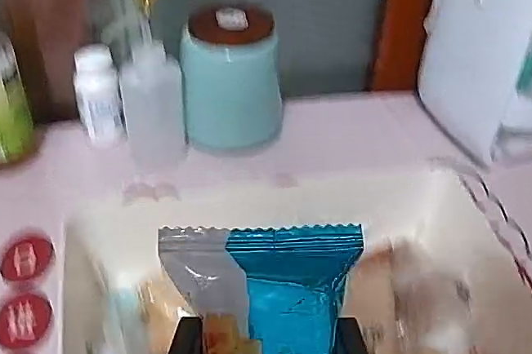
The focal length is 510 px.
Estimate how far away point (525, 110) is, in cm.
45.7
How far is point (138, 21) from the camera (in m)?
0.529
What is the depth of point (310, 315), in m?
0.110
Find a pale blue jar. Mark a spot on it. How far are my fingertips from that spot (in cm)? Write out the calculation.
Where the fingertips would meet: pixel (258, 338), depth ≈ 13.1 cm
Pale blue jar: pixel (229, 42), depth ≈ 45.6 cm
Forward = object depth − fingertip depth = 45.6 − 13.1 = 32.5 cm
Right of the fingertips ≈ -2.8 cm
Down from the fingertips ≈ -19.0 cm
Straight-line distance = √(forward² + right² + down²) = √(32.5² + (-2.8)² + (-19.0)²) = 37.8 cm
